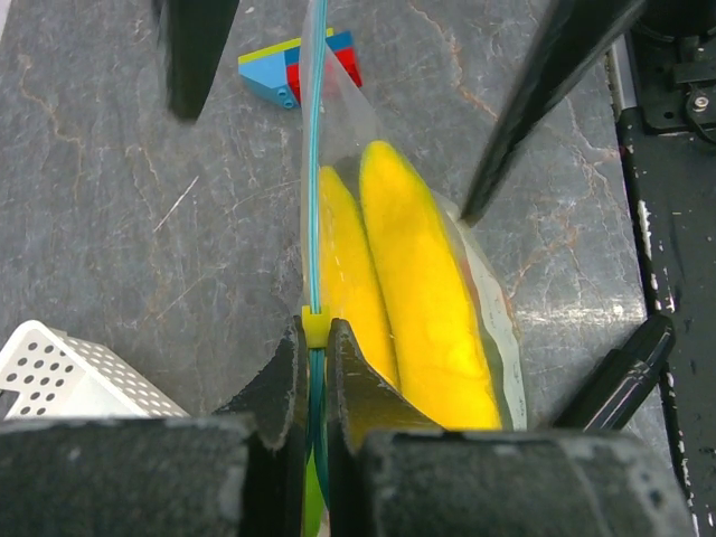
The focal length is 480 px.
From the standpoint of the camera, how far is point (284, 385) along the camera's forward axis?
0.092 m

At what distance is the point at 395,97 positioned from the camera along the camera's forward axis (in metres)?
0.440

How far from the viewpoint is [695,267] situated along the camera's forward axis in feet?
1.124

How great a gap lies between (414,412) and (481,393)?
106 mm

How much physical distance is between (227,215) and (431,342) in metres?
0.313

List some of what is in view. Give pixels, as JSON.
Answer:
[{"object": "zipper", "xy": [314, 168]}]

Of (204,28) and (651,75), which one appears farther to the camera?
(651,75)

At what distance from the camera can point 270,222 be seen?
1.422 ft

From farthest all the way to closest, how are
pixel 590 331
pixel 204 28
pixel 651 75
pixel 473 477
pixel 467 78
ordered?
pixel 467 78 → pixel 651 75 → pixel 590 331 → pixel 204 28 → pixel 473 477

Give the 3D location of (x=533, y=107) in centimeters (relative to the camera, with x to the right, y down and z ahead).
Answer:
(3.8, -3.5, 10.9)

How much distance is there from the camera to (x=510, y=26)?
1.419 feet

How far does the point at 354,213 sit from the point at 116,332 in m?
0.335

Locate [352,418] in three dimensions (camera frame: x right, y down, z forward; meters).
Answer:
(-0.001, 0.024, 0.076)

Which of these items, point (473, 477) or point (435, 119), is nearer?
point (473, 477)

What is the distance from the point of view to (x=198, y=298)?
0.428 m

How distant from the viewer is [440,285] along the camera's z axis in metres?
0.189

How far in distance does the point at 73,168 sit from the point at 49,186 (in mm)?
34

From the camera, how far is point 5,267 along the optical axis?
49.5 centimetres
